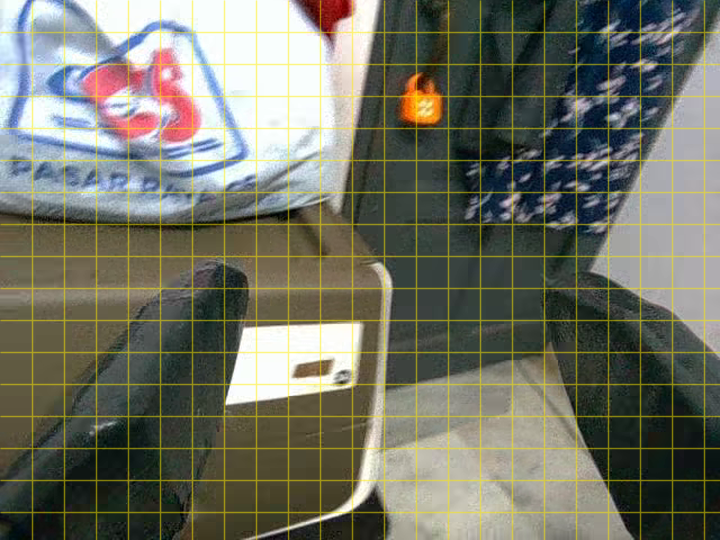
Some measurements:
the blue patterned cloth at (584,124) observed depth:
954 mm
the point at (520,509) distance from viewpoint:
1019 mm
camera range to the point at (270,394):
316 mm
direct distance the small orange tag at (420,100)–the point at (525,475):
904 mm
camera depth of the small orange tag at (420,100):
801 mm
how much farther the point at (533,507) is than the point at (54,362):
760 mm
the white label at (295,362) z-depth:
316 mm
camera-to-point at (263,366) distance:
309 mm
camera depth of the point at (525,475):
1107 mm
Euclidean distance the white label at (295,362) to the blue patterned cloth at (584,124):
899 mm
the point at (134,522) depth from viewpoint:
61 mm
